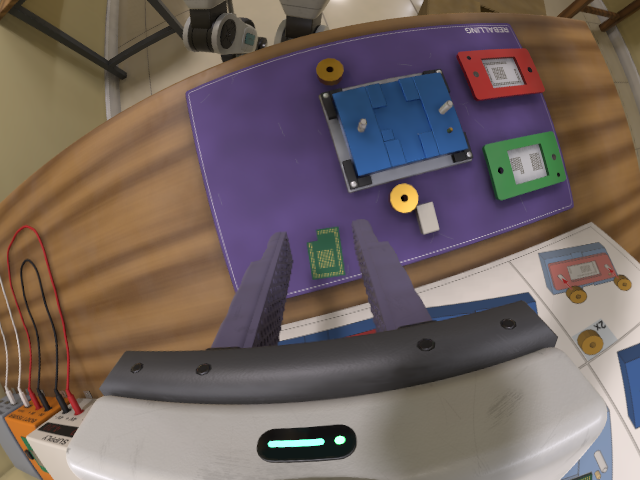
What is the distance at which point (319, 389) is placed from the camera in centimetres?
6.1

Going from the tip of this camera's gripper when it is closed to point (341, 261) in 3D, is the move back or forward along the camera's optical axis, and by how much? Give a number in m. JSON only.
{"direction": "forward", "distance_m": 0.058}

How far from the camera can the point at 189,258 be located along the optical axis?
283 millimetres

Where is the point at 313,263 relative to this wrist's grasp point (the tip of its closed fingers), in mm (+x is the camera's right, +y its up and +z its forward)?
(-7, -20, 59)

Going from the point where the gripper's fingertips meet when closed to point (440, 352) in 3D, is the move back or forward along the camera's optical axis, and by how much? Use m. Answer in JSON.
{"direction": "back", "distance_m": 0.144}

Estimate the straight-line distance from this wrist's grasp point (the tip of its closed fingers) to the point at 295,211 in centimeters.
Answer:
6.8

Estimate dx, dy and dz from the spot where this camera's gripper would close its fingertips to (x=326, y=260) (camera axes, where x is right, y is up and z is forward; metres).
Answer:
(0.005, -0.017, 0.058)

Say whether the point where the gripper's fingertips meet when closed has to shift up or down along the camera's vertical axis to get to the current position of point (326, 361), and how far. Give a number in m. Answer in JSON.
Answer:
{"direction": "down", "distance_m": 0.029}

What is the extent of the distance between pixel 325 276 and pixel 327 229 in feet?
0.138

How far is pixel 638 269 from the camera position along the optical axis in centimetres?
18.0

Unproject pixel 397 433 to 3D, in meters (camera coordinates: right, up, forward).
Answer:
(0.014, -0.036, 0.046)

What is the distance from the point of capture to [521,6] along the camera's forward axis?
2.521ft

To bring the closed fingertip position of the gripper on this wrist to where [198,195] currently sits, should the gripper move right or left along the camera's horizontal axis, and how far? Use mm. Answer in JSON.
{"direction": "left", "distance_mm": 121}

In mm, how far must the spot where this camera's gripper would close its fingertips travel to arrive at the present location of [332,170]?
84

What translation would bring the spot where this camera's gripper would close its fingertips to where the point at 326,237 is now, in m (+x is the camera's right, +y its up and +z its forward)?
(0.005, 0.004, 0.056)

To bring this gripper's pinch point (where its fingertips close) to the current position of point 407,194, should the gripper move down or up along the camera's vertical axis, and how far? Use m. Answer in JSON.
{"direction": "up", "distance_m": 0.040}

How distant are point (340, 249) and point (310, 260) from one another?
0.093 ft

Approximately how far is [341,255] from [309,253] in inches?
1.12

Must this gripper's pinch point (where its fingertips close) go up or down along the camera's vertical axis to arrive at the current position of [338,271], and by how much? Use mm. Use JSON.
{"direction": "down", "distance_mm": 27}

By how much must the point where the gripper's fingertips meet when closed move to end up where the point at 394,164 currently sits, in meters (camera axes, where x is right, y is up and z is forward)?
(0.061, 0.064, 0.030)
